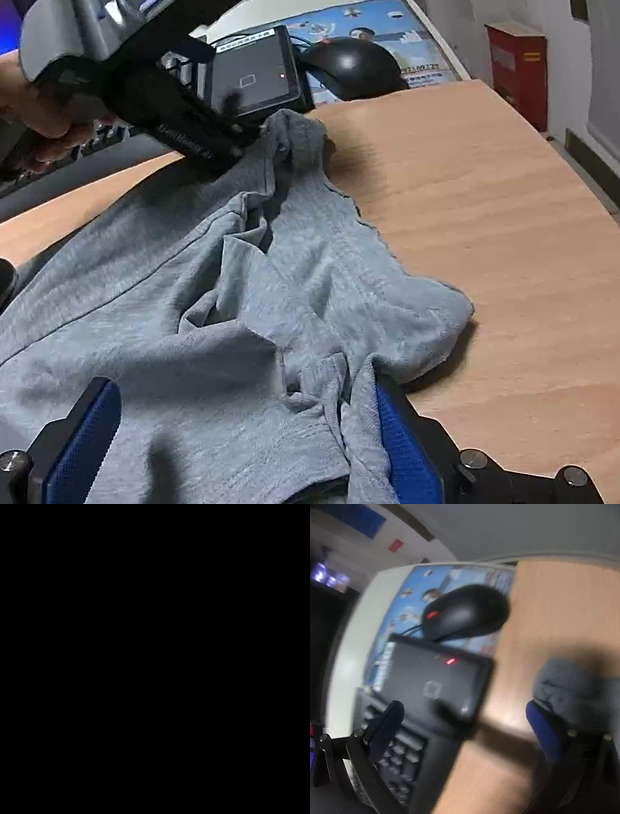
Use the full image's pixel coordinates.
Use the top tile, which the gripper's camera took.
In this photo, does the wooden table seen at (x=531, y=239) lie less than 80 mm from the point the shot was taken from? no
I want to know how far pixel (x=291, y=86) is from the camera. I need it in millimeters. 321 mm from the camera.
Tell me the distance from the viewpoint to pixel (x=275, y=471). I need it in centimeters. The depth is 10.6 cm.
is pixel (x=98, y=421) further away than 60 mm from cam yes
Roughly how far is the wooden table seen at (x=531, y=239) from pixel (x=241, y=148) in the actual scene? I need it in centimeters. Looks like 17.8 cm.
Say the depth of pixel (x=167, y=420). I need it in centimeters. Approximately 12.9 cm.
